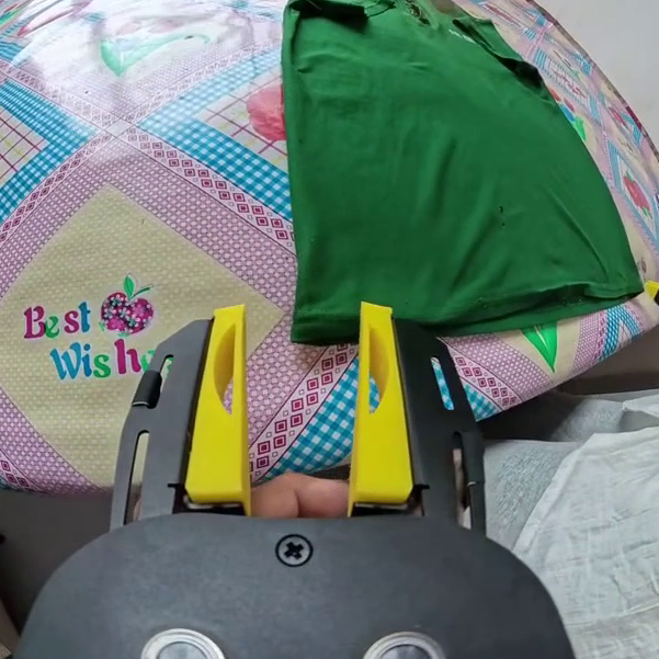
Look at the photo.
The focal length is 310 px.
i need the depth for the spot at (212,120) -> Looks like 21.3 cm.
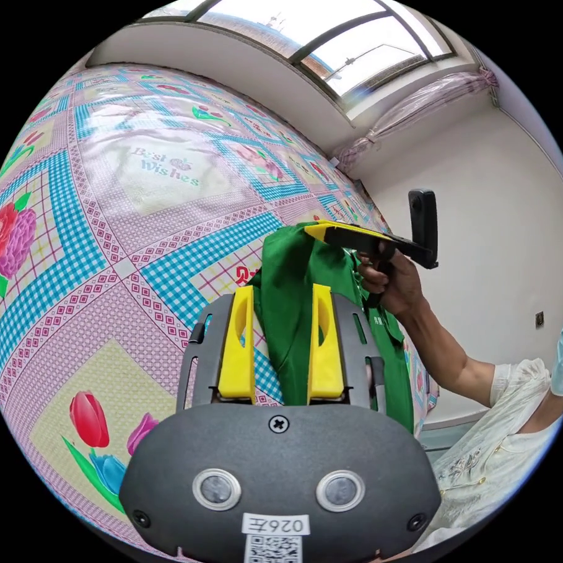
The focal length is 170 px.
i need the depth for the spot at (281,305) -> Looks like 22.0 cm.
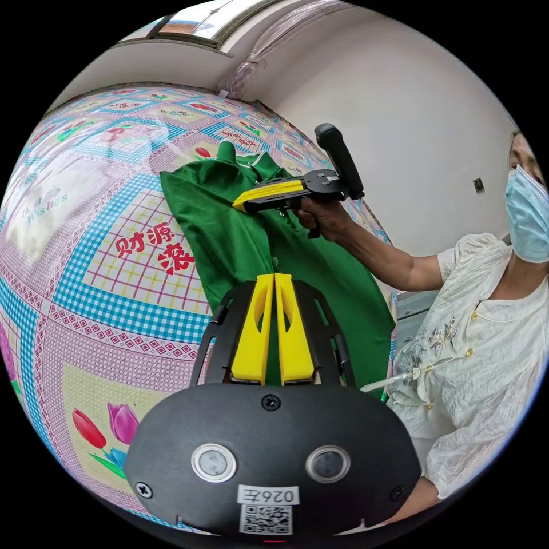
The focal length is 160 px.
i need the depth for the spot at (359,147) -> Looks like 90.2 cm.
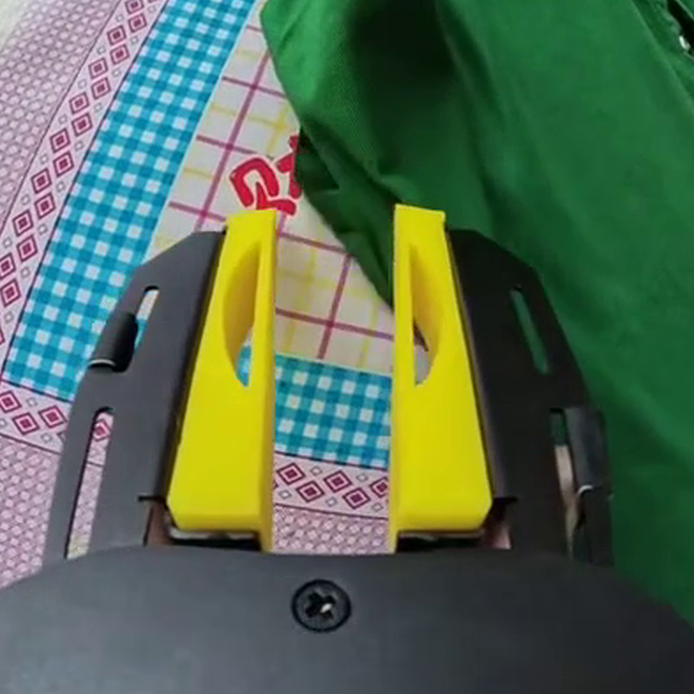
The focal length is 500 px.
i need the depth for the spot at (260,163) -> Looks like 18.3 cm.
